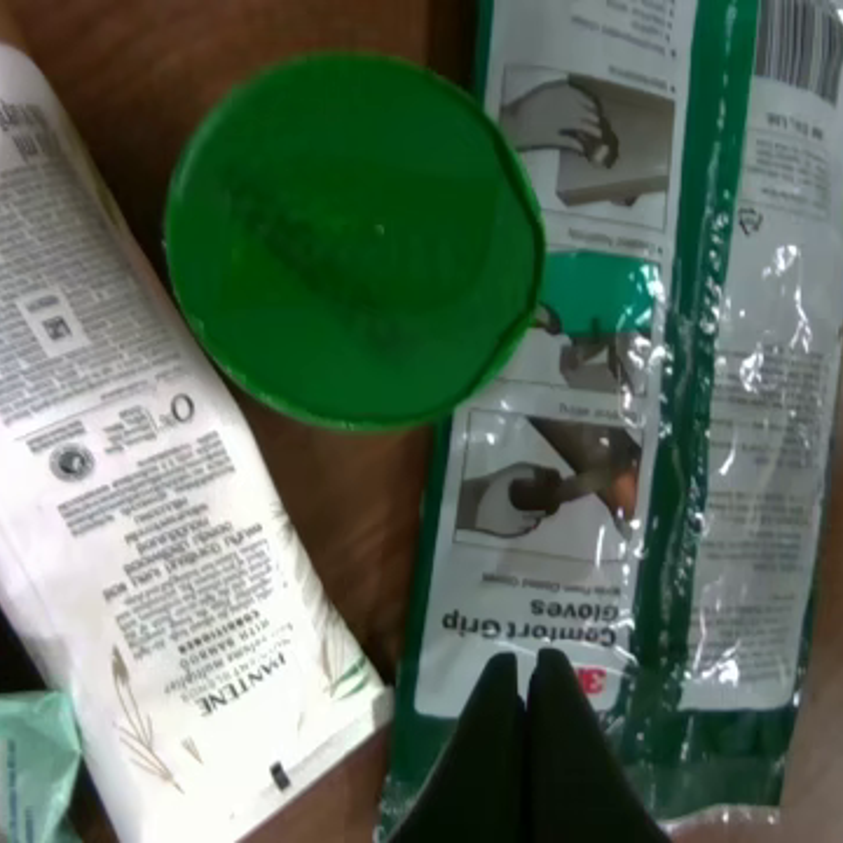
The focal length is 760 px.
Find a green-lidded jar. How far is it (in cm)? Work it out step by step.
Position in the image: (357, 242)
Opposite edges: (219, 105), (492, 379)
Apparent span = √((492 − 219)² + (379 − 105)²) = 387 px
Real span ≈ 6.5 cm
Depth = focal length × real span ÷ apparent span = 760 × 6.5 ÷ 387 = 12.8 cm
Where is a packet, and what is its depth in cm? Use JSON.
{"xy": [621, 528], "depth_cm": 22.2}
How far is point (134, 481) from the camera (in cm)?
17.2
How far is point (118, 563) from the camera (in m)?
0.17
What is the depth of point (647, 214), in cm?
21.9
